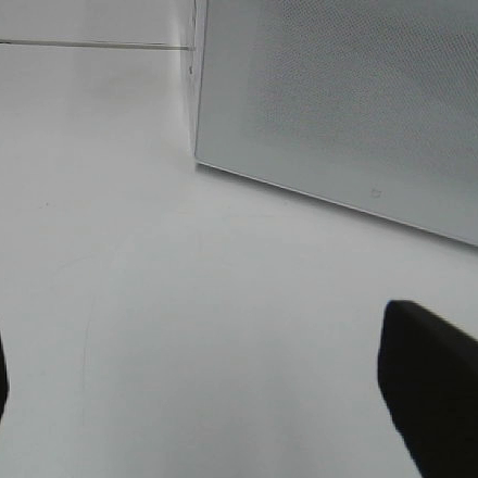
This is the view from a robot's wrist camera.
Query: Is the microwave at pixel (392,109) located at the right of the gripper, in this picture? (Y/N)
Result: Y
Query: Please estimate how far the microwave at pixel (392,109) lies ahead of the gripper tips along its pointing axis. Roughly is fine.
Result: ~0.31 meters
